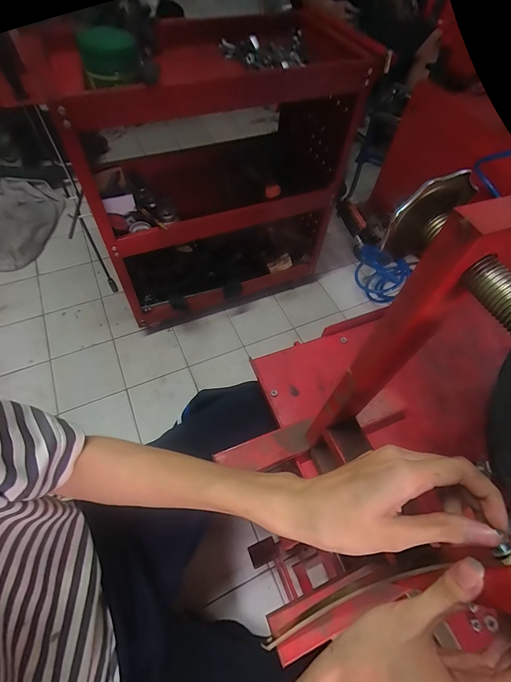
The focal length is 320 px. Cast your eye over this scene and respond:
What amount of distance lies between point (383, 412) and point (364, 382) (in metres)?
0.236

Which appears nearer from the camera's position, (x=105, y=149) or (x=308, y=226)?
(x=308, y=226)

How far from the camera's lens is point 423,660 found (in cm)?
19.7

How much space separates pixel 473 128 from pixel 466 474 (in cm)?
135.0

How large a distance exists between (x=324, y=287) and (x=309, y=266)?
0.493 feet

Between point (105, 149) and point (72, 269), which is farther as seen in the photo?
point (105, 149)

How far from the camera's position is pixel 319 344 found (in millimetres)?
553

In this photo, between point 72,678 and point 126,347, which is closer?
point 72,678

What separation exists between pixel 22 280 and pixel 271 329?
100.9cm

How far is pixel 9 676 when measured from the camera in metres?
0.277

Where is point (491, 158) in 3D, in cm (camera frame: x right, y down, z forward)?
(71.9, -55.6, 97.8)

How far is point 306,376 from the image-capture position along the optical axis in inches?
20.64

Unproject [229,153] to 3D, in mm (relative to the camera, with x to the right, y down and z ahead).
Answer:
(-87, -627, 1073)

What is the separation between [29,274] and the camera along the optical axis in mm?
1290

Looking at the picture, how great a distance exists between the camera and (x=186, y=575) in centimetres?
78.1

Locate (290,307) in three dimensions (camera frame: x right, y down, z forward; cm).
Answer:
(13.6, -13.1, 125.4)

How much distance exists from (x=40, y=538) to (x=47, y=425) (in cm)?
13.1

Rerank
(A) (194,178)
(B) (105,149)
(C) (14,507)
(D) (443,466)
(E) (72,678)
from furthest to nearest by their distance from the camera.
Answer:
1. (B) (105,149)
2. (A) (194,178)
3. (E) (72,678)
4. (C) (14,507)
5. (D) (443,466)

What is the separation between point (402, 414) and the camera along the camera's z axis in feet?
1.628

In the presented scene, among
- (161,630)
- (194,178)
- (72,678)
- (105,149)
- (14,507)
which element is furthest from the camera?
(105,149)

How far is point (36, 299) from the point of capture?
1.249m

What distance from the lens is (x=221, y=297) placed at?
113.7cm

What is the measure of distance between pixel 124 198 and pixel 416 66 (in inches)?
68.63
